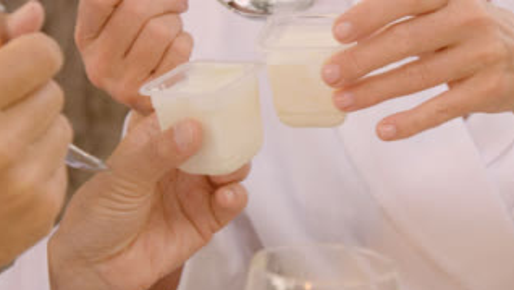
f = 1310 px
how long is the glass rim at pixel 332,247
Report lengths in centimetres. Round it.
7
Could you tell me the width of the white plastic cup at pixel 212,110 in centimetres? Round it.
7
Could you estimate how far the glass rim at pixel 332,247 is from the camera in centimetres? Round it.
69
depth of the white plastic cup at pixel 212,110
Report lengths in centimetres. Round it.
77
